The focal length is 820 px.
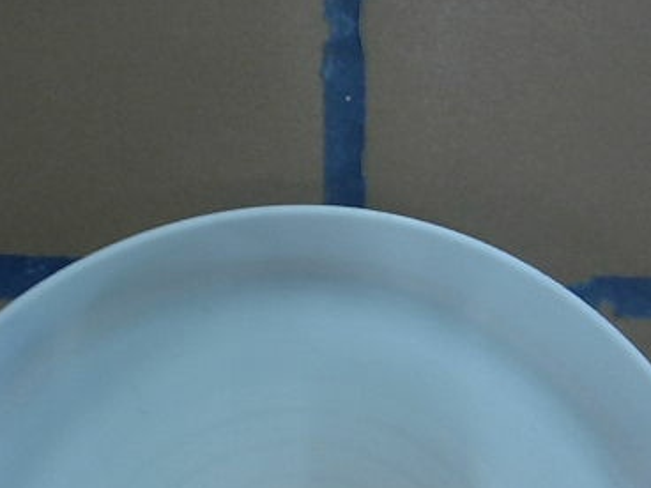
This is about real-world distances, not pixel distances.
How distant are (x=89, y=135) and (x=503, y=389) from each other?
0.358 ft

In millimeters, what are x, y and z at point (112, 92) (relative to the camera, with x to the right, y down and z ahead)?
(-49, -35, 186)

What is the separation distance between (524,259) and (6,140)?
122mm

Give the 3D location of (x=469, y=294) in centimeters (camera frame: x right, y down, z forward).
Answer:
(3.1, 1.1, 17.9)

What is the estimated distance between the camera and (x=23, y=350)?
6.38 inches

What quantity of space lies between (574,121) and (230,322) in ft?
0.31

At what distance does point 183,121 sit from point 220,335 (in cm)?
5.0

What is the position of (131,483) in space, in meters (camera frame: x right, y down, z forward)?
(-0.041, 0.051, 0.171)

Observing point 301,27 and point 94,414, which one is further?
point 301,27

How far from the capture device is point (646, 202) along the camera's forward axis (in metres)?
0.20

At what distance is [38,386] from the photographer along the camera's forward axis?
164 millimetres

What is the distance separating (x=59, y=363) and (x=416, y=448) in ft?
0.26

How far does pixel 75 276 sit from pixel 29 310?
11 mm

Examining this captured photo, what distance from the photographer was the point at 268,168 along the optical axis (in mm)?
188

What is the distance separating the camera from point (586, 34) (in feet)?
0.67

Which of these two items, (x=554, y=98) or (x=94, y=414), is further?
(x=554, y=98)

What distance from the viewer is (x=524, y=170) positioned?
0.647 ft

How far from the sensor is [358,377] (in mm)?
180

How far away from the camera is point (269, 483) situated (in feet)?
0.57

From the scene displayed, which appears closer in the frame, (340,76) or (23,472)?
(23,472)

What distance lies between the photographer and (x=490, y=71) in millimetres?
199
